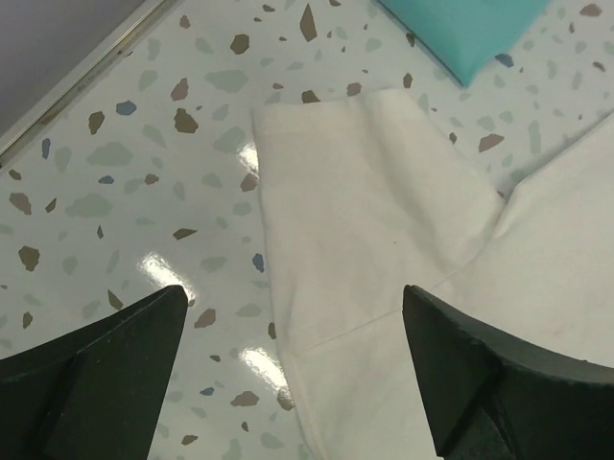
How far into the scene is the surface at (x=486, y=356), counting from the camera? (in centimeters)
Roughly 8.0 cm.
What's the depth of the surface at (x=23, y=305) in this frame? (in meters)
Around 0.290 m.
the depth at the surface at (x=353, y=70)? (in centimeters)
Roughly 32.5 cm.
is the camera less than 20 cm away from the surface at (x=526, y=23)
Nope.
